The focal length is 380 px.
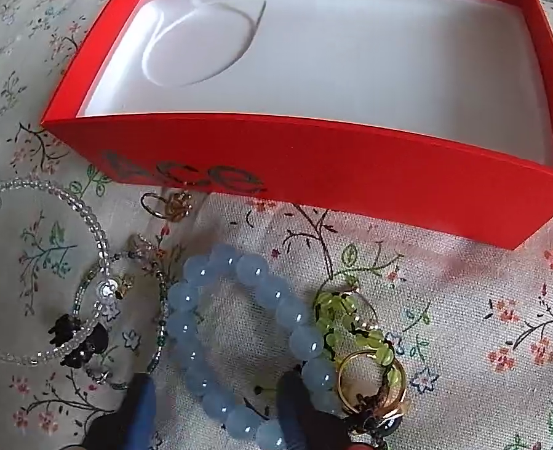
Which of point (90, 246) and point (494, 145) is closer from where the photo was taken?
point (494, 145)

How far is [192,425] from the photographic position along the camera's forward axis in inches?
4.81

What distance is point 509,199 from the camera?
0.310 ft

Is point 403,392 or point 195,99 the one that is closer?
point 403,392

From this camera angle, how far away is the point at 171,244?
0.158m

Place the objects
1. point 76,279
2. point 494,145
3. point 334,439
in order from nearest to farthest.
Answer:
1. point 334,439
2. point 494,145
3. point 76,279

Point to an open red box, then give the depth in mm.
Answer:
[339,174], 115 mm

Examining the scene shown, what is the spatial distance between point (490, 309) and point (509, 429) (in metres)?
0.045

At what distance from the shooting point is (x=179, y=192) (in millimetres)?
166

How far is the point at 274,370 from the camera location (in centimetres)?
12.7

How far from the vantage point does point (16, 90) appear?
222 millimetres

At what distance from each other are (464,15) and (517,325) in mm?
116

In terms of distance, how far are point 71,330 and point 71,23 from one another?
0.785ft

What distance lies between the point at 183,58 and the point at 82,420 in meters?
0.164

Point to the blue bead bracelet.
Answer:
(253, 285)

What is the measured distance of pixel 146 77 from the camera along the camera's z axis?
0.482ft

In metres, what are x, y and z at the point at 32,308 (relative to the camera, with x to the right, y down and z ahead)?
(-0.123, 0.039, 0.159)

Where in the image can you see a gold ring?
(369, 377)

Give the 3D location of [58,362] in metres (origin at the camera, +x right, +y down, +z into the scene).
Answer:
(-0.102, 0.063, 0.148)

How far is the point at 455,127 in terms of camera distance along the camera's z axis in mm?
107
